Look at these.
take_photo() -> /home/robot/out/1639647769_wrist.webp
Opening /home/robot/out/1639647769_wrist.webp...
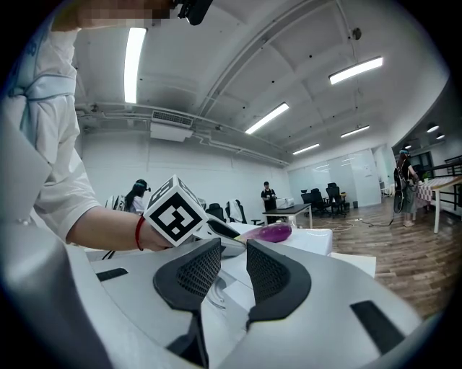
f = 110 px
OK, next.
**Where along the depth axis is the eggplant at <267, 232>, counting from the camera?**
24 cm

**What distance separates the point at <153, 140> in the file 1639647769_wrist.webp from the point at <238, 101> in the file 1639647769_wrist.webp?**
248 cm

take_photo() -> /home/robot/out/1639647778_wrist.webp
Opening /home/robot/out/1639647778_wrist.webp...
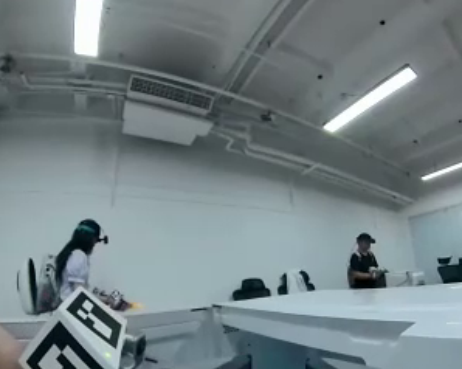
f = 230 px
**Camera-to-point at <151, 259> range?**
259 cm

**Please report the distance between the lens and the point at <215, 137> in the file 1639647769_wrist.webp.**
318 cm

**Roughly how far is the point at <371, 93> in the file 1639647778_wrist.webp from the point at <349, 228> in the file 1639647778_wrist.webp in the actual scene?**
266 cm

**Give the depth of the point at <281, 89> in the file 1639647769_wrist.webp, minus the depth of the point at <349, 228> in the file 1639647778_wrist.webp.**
-188 cm

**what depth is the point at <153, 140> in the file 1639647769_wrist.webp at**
241 cm

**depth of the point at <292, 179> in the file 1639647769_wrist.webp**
551 cm

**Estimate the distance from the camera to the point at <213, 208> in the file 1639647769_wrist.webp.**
294 cm

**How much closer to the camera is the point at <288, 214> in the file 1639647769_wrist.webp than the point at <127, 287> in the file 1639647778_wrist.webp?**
36 cm

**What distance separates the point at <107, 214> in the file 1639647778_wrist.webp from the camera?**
261 cm

